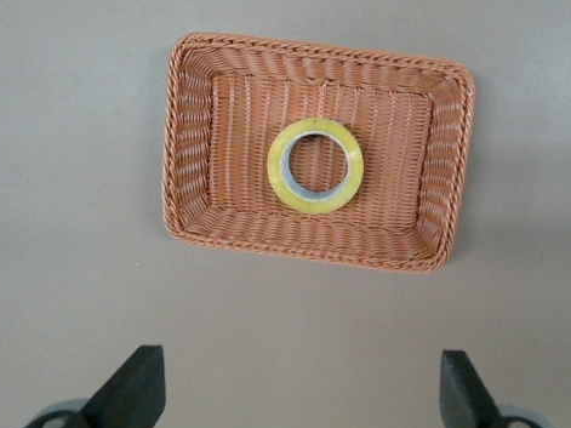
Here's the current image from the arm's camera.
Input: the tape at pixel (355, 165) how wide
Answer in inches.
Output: Probably around 4.4 in.
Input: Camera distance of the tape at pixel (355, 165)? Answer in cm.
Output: Depth: 54.3 cm.
